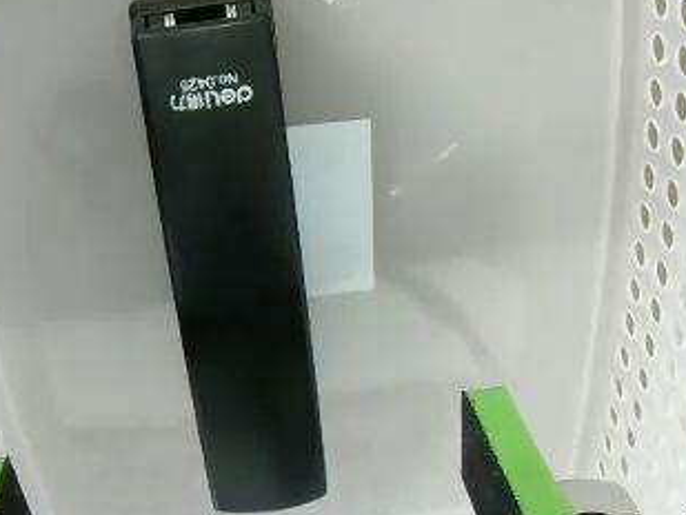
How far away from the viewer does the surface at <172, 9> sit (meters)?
Somewhere near 0.153 m.
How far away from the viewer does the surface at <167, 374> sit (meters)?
Somewhere near 0.225 m.
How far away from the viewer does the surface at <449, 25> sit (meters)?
Somewhere near 0.192 m.
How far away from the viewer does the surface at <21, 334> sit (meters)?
Somewhere near 0.210 m.
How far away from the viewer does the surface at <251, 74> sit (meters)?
Somewhere near 0.150 m.
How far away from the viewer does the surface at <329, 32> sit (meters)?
Somewhere near 0.187 m.
